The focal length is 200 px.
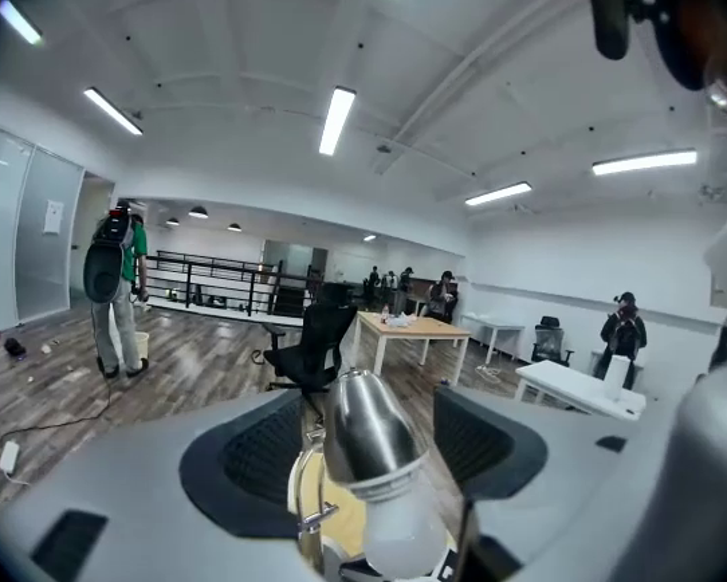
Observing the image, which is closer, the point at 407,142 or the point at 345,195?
the point at 407,142

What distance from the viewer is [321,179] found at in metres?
3.59

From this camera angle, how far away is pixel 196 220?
4.81 m

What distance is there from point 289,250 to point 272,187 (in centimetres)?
212.1

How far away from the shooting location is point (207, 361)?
1934 millimetres

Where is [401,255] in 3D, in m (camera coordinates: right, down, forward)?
(1.133, -1.057, 5.875)

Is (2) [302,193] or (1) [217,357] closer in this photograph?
(1) [217,357]

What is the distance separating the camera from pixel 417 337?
1.98m

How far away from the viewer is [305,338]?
1.35m

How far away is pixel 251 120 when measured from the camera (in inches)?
102.68

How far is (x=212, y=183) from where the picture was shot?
120.26 inches

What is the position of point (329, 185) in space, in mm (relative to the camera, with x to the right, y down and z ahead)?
(-674, -2057, 3660)

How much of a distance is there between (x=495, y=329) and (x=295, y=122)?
16.252ft

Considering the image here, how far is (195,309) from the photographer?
3.34 m

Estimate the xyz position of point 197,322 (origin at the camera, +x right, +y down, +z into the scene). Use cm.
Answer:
(-284.2, 54.7, 291.5)

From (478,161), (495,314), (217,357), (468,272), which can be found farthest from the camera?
(468,272)

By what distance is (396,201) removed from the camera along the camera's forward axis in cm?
406.5

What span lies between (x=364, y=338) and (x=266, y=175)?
3.67 m

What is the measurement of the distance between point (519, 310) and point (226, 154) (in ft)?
21.49

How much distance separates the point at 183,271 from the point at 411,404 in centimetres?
483.8

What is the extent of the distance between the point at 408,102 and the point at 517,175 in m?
2.18

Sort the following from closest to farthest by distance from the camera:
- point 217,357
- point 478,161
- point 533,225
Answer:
point 217,357, point 478,161, point 533,225

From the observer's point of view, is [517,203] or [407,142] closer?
[407,142]
